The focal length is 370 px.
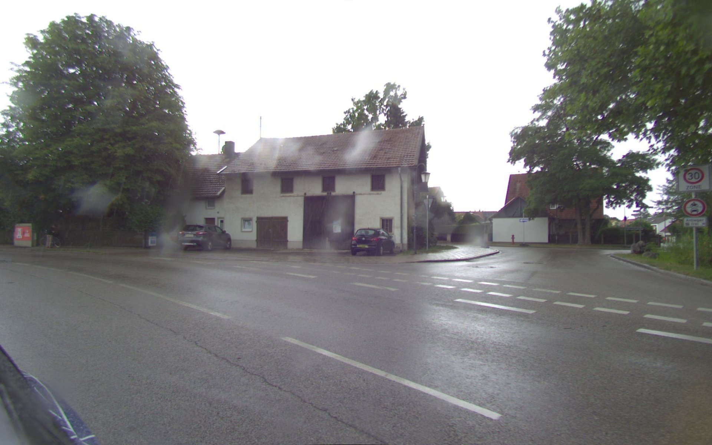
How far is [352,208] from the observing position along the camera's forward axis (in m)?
24.4

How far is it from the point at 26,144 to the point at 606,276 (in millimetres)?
30683

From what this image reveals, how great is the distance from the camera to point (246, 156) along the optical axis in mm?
29127

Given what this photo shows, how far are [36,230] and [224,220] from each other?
12.9 m

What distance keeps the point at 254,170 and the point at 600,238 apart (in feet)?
109

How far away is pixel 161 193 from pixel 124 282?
16.6 meters

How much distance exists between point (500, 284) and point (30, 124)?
25430mm

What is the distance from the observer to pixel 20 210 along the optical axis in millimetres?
24560

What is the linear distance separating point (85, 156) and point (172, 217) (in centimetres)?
601

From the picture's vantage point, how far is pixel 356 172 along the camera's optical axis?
24463mm

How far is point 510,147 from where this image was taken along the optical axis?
1520 inches

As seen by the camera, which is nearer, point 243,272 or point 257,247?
point 243,272

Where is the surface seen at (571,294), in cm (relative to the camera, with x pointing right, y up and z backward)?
(470, -151, -788)

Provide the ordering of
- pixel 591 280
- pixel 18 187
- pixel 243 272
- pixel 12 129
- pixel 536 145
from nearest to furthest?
pixel 591 280
pixel 243 272
pixel 18 187
pixel 12 129
pixel 536 145

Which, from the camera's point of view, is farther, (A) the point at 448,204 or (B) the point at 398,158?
(A) the point at 448,204

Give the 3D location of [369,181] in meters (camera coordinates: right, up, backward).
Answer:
(1.26, 2.55, -24.21)

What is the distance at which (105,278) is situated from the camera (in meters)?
11.1

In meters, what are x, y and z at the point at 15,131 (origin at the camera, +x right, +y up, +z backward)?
(-19.37, 5.04, -21.41)

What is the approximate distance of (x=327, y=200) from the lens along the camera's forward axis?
24846 millimetres

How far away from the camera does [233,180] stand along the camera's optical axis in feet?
88.3

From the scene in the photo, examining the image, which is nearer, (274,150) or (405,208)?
(405,208)

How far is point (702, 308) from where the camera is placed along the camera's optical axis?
6336 millimetres

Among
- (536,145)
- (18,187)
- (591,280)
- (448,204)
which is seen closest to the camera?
(591,280)
